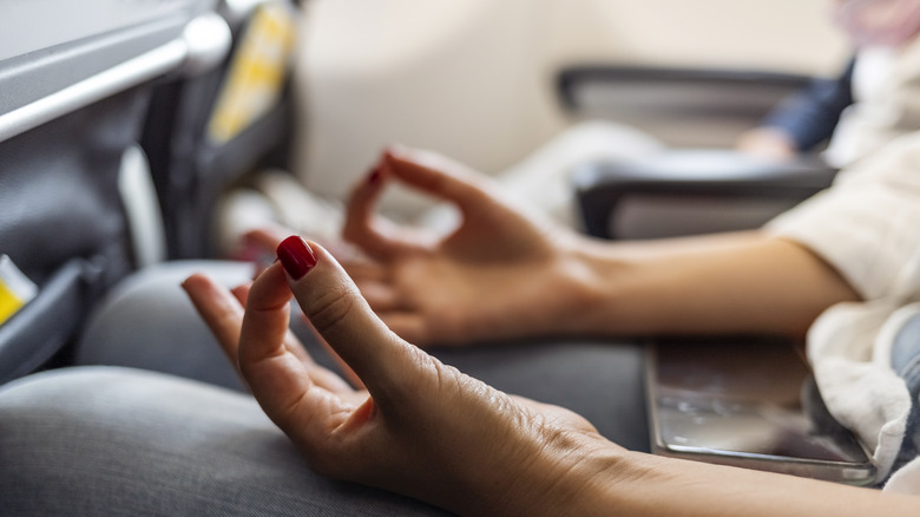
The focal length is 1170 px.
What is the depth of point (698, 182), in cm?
76.2
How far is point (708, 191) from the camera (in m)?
0.77
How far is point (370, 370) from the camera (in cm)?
47.8
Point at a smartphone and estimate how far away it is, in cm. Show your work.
Position in the image: (747, 411)
Endpoints: (648, 368), (874, 465)
Apparent span = sqrt((874 - 648)^2 + (465 - 368)^2) = 246 px
Actual span ≈ 12.3 cm
Distance = focal length * actual span / apparent span = 1170 * 12.3 / 246 = 58.5 cm
